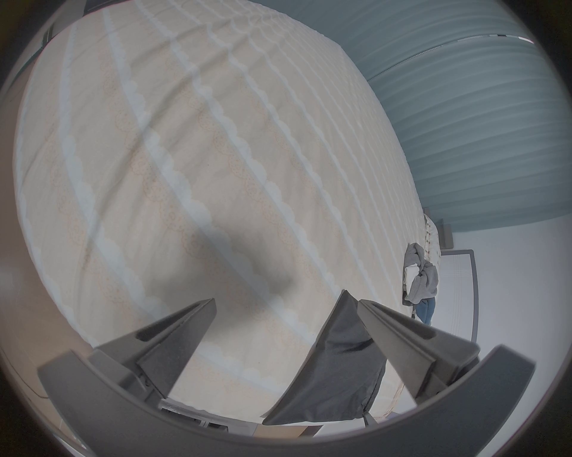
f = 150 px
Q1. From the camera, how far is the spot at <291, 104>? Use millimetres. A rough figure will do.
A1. Approximately 202 mm.

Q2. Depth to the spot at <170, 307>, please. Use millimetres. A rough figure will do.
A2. 95 mm, roughly.

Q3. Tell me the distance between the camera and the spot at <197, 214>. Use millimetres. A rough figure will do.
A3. 117 mm, roughly.

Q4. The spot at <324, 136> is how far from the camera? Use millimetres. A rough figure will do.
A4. Roughly 240 mm.

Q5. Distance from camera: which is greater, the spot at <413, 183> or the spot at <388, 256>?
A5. The spot at <413, 183> is the farther one.

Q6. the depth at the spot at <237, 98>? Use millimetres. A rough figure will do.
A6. Estimated at 148 mm.

